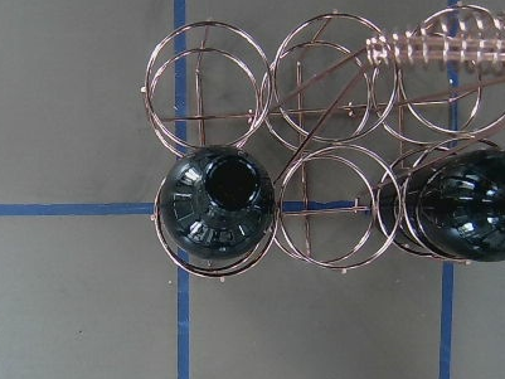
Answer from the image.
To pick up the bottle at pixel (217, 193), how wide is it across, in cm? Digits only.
7.1
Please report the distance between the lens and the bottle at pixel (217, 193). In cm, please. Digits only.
26.2
